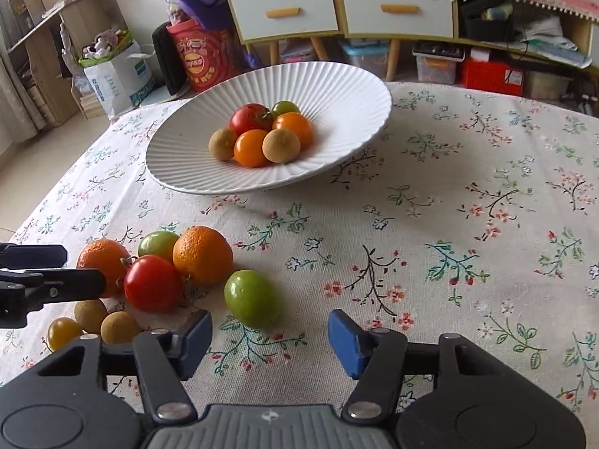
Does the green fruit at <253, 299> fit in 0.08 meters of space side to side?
yes
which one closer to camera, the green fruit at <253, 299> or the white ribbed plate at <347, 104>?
the green fruit
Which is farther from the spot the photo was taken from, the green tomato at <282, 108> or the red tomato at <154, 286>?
the green tomato
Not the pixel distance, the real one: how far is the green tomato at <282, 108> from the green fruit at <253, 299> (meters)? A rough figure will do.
about 0.18 meters
